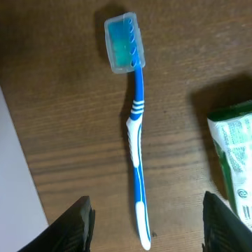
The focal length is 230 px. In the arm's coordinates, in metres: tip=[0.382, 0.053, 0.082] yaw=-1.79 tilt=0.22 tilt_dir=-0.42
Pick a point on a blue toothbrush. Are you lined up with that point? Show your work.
Blue toothbrush: at (136, 133)
Going straight down, the gripper lands at: (133, 148)
Gap right in the picture ~ 0.002 m
Gap up in the picture ~ 0.012 m
Picture right, in the arm's axes = (cos(yaw), sin(yaw)) = (cos(-1.79), sin(-1.79)) = (-0.217, -0.976)
Picture up, in the arm's axes = (-sin(yaw), cos(yaw)) = (0.976, -0.217)
Move = gap right * picture right + gap up * picture up = 0.002 * (-0.217, -0.976) + 0.012 * (0.976, -0.217) = (0.011, -0.005) m
Goal = tip + move = (0.382, 0.053) + (0.011, -0.005) = (0.393, 0.048) m
Distance to move = sqrt(0.011**2 + (-0.005)**2) = 0.012 m
Lined up (within 0.02 m)? 0.012 < 0.02, so yes
